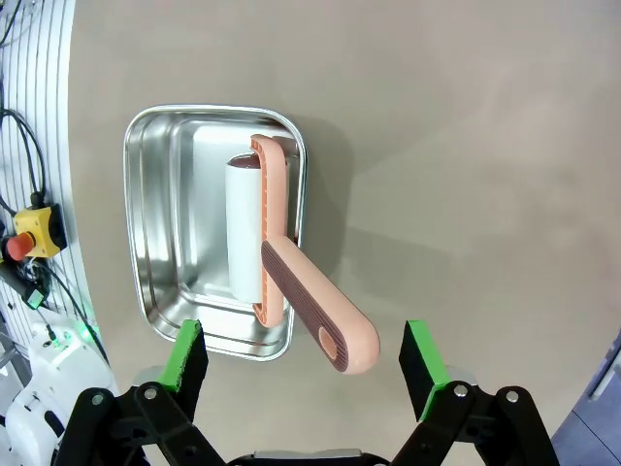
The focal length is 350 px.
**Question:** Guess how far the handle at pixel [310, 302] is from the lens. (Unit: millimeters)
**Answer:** About 162 mm.

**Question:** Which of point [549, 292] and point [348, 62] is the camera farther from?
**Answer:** Point [549, 292].

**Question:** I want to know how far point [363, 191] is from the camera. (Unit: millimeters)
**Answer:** About 261 mm.

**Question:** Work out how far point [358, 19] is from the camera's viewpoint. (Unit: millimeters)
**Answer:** About 215 mm.

